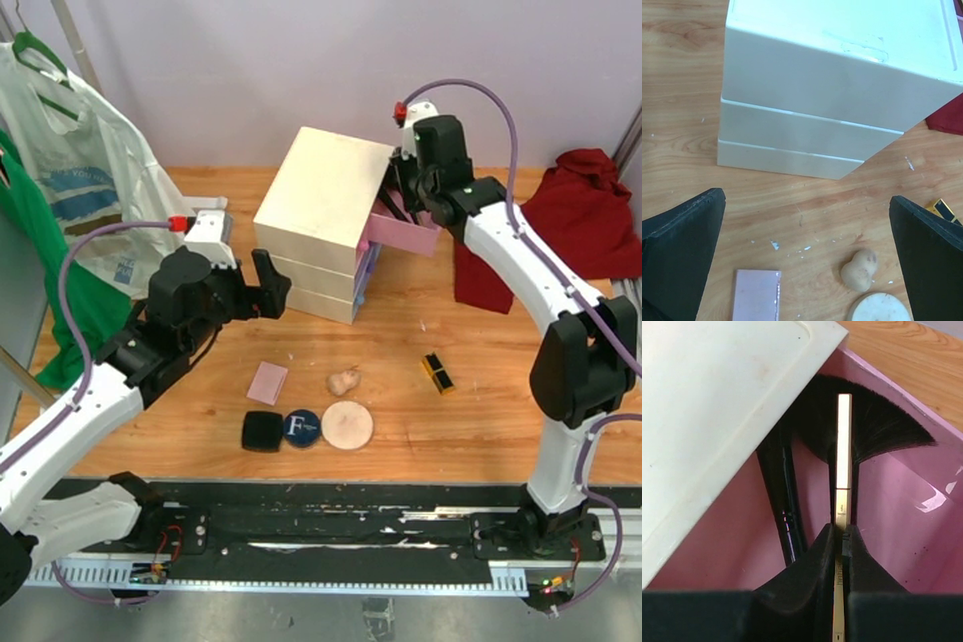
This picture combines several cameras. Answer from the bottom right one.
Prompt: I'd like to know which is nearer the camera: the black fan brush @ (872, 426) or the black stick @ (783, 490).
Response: the black fan brush

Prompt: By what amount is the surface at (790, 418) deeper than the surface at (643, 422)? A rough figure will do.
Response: ~2 inches

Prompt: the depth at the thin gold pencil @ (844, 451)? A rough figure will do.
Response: ~5 inches

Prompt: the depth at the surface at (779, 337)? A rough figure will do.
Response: ~5 inches

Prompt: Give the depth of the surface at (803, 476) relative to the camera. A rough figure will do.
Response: ~8 inches

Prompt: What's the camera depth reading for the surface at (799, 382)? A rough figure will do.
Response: ~5 inches

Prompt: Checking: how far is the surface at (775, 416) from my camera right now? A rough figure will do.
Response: ~5 inches

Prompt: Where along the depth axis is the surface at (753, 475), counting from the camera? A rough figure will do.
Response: ~8 inches

